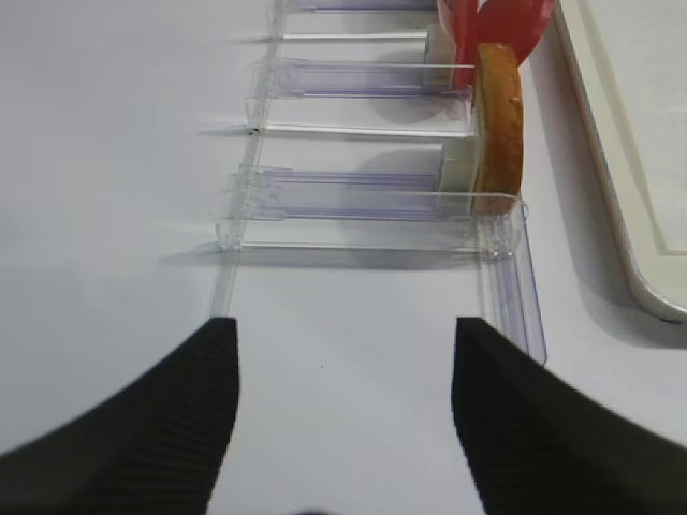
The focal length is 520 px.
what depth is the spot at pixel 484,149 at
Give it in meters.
roughly 0.271 metres
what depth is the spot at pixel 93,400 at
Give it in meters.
roughly 0.282 metres
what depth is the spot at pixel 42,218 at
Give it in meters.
roughly 0.353 metres
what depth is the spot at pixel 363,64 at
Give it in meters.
roughly 0.429 metres
